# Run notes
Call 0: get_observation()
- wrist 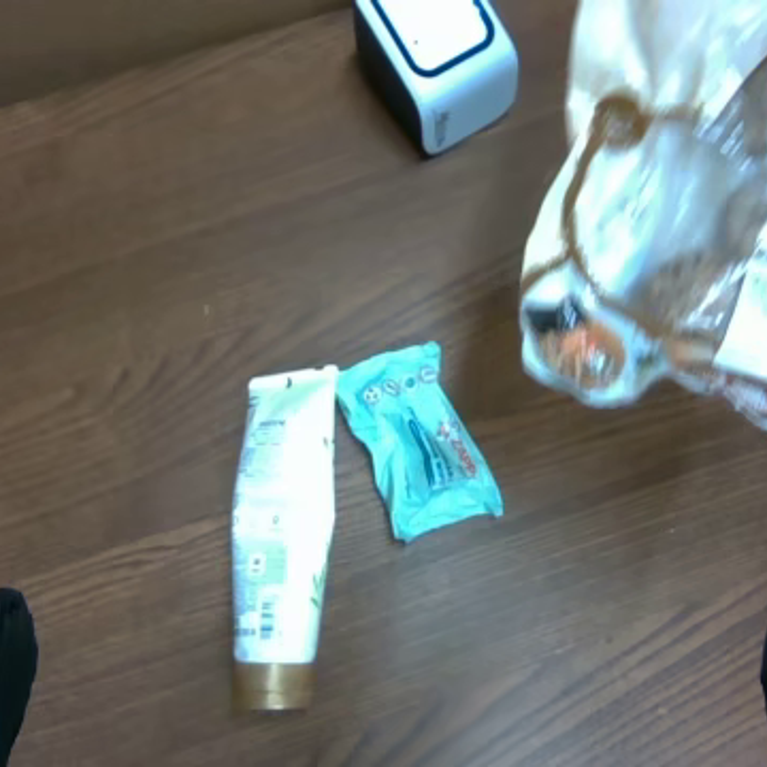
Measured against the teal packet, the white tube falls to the left in the image.
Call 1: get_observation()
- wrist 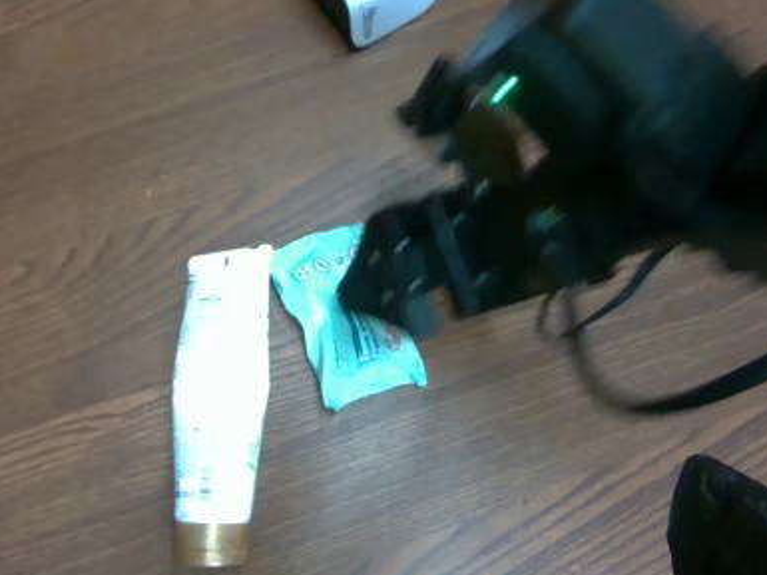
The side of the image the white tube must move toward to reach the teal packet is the right.
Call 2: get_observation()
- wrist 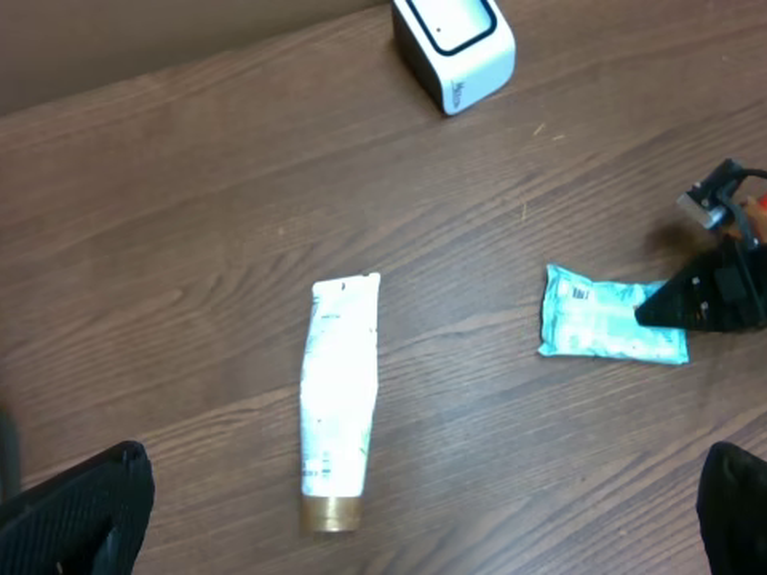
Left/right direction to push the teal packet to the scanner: left.
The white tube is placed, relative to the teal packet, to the left in this shot.
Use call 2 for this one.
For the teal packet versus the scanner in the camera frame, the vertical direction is down.
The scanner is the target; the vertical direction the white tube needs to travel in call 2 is up.
